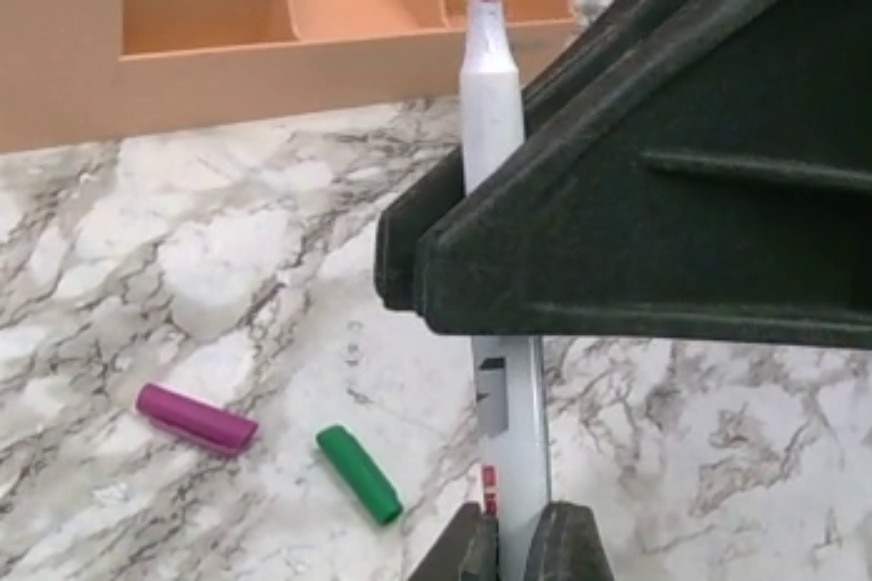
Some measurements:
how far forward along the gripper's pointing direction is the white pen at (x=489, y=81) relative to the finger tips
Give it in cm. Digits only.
3.2

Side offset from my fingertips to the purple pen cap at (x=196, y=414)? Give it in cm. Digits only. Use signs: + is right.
-12.4

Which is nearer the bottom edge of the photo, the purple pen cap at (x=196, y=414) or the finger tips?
the finger tips

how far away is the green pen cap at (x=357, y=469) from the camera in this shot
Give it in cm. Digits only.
36.3

